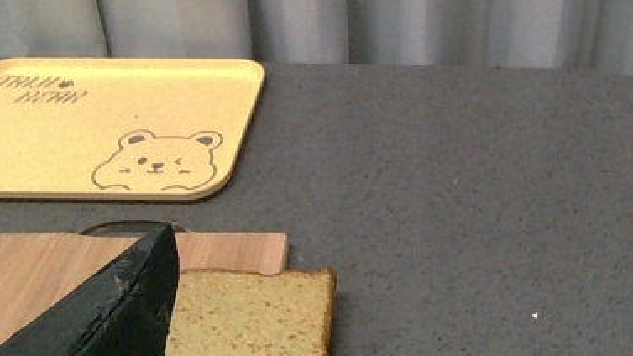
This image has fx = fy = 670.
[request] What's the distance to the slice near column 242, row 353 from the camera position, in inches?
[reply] About 15.3 in from the camera.
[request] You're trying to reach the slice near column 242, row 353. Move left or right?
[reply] For the slice near column 242, row 353, it's left.
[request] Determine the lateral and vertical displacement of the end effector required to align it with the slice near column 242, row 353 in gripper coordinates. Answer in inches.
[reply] Move the gripper 3.6 in to the left and 10.1 in down.
